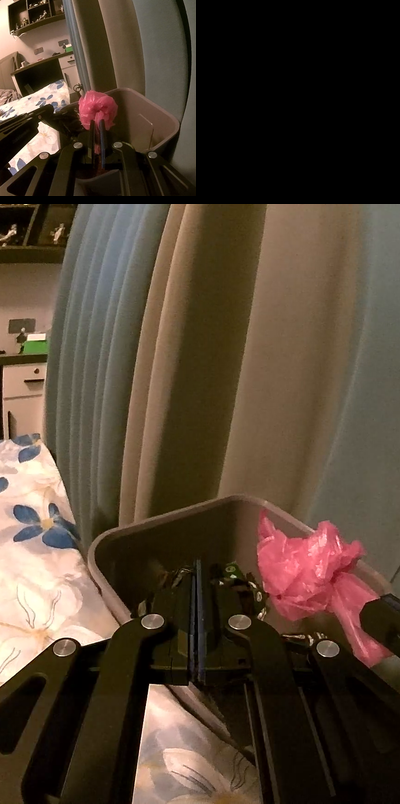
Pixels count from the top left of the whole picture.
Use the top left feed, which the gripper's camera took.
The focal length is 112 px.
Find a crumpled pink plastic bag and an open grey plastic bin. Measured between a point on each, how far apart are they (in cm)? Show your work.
Crumpled pink plastic bag: at (97, 109), depth ≈ 15.0 cm
Open grey plastic bin: at (160, 122), depth ≈ 22.8 cm
Difference in the image plane ≈ 15.6 cm
Depth difference = 22.8 − 15.0 = 7.8 cm
Distance = √(difference in the image plane² + depth difference²) = √(15.6² + 7.8²) = 17.4 cm
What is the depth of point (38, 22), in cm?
128.9
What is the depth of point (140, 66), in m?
0.286
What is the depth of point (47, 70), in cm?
148.3
